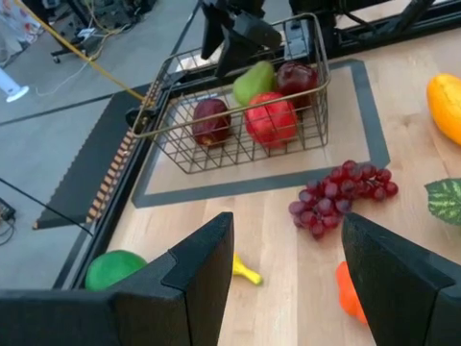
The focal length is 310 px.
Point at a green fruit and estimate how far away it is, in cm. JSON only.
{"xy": [252, 82], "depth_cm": 52.8}
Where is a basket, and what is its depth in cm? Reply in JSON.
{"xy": [236, 144], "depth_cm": 53.7}
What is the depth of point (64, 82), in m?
3.61
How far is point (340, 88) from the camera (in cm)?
54.7
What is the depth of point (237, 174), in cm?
49.1
